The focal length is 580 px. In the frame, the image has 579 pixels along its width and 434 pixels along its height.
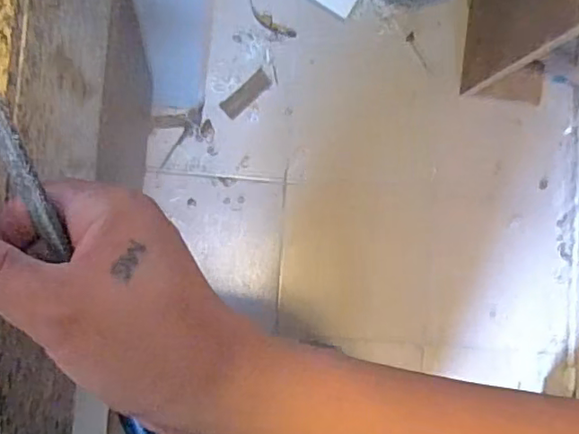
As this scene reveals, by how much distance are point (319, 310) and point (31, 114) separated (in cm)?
93.9

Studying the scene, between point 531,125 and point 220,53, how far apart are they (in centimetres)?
67.0

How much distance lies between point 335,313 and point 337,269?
3.56 inches

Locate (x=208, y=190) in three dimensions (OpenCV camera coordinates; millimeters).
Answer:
(-163, -51, 1144)

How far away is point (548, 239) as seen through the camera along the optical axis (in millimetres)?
1279

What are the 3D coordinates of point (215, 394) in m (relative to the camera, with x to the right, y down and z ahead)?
(-0.027, 0.064, 0.206)

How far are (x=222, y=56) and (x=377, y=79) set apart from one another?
0.327 m

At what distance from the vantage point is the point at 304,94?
3.961 feet

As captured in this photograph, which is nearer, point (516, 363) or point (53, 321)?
point (53, 321)

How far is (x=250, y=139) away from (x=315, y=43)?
241mm

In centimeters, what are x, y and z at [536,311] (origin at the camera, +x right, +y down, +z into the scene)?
(51.0, 20.0, 126.2)

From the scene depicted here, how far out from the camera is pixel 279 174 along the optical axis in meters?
1.186

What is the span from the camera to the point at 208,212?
44.96 inches

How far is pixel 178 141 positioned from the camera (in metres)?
1.142

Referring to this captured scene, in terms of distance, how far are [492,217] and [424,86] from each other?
31.5 cm

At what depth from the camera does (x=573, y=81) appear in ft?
4.182

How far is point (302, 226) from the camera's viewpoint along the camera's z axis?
1199mm

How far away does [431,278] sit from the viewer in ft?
4.157

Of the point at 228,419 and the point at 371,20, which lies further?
the point at 371,20

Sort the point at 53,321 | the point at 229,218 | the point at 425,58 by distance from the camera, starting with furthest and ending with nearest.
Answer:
the point at 425,58, the point at 229,218, the point at 53,321

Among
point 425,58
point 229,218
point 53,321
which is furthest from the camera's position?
point 425,58

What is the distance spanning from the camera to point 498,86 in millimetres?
1279

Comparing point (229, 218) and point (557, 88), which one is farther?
point (557, 88)
